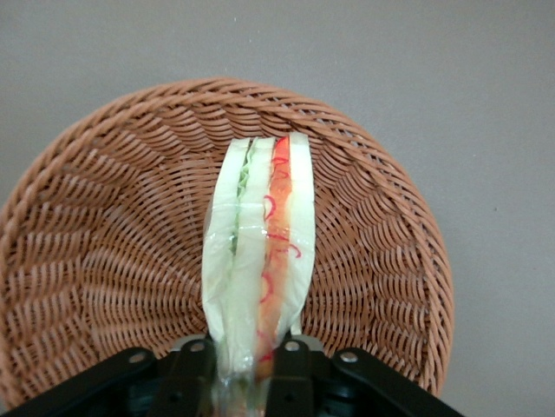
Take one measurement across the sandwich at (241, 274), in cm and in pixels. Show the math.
Real size ~ 4.7 cm
Edge pixels: (201, 274), (311, 274)
Apparent size = 311 - 201 = 110 px
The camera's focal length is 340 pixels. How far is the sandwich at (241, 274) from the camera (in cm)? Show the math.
Depth = focal length * real size / apparent size = 340 * 4.7 / 110 = 14.5 cm
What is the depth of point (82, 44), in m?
0.248
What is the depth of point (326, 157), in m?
0.215
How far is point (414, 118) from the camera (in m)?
0.253
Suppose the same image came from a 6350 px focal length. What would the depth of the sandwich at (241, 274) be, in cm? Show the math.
Depth = focal length * real size / apparent size = 6350 * 4.7 / 110 = 271.3 cm
